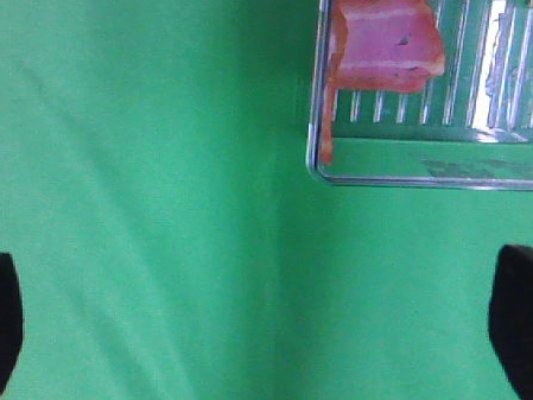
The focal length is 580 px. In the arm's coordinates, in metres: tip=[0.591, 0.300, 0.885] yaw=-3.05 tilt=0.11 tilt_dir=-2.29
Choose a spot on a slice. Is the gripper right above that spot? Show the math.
Slice: pixel (385, 46)
Spot straight below the gripper: (222, 110)
Offset right in the picture ≈ 0.074 m
Offset up in the picture ≈ 0.030 m
Picture right, in the arm's axes = (cos(yaw), sin(yaw)) = (cos(-3.05), sin(-3.05)) = (-0.996, -0.091)
Picture up, in the arm's axes = (-sin(yaw), cos(yaw)) = (0.091, -0.996)
Move = offset right × picture right + offset up × picture up = 0.074 × (-0.996, -0.091) + 0.030 × (0.091, -0.996) = (-0.071, -0.037) m
New position = tip + move = (0.591, 0.300) + (-0.071, -0.037) = (0.520, 0.263) m
Distance to move = √((-0.071)² + (-0.037)²) = 0.080 m
Lined up (within 0.02 m)? 0.080 ≥ 0.02, so no
